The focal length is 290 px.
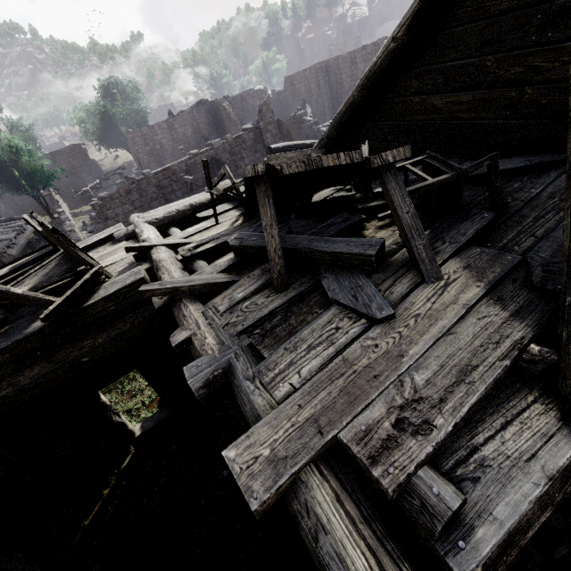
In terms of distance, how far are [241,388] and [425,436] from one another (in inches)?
48.7

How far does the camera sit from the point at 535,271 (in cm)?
204

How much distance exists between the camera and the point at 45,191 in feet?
80.5

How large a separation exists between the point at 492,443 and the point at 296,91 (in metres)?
41.8

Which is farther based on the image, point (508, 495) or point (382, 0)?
point (382, 0)

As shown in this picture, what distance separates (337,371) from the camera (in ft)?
6.27

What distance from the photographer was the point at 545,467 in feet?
4.46

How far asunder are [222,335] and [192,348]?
38 centimetres

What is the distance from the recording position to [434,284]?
2.23m

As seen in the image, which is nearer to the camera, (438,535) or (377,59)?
(438,535)

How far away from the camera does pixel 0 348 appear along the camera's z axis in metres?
3.30

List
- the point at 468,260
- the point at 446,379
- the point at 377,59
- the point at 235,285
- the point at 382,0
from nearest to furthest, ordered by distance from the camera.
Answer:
the point at 446,379
the point at 468,260
the point at 235,285
the point at 377,59
the point at 382,0

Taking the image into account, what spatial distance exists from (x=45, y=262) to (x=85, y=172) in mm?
39457

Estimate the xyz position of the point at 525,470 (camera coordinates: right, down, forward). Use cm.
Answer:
(115, 89, 137)

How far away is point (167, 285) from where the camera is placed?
3.11 m

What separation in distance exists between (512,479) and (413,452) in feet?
1.50

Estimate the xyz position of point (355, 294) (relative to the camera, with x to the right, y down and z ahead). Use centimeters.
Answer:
(58, 8, 235)

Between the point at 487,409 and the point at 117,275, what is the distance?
463cm

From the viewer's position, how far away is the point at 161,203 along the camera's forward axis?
16766 mm

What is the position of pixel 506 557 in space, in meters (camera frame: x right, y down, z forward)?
(1.16, 1.43, 1.50)

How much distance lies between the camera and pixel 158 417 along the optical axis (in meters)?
8.64

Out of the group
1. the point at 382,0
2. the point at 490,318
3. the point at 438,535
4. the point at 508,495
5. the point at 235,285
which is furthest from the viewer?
the point at 382,0

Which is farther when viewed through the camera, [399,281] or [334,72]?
[334,72]
